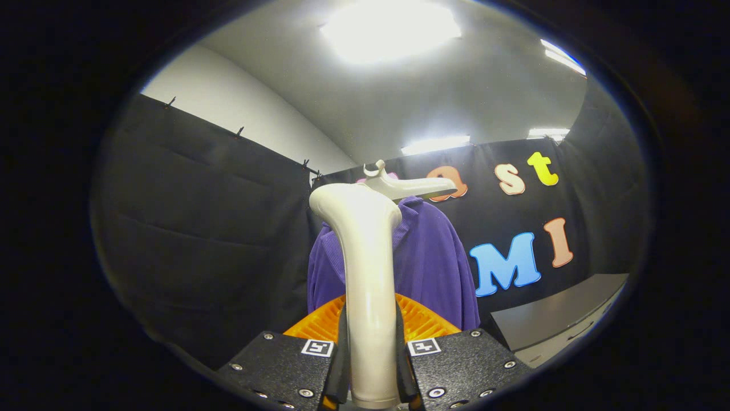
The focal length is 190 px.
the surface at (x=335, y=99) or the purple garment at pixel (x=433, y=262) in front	The purple garment at pixel (x=433, y=262).
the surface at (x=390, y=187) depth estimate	0.462 m.
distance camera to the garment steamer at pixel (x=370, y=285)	0.108 m.
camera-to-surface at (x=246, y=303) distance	0.619 m.
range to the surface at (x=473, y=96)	1.697 m.
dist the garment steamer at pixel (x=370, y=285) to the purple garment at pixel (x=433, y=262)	0.267 m.
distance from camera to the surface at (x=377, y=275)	0.113 m.
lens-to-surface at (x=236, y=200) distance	0.738 m.
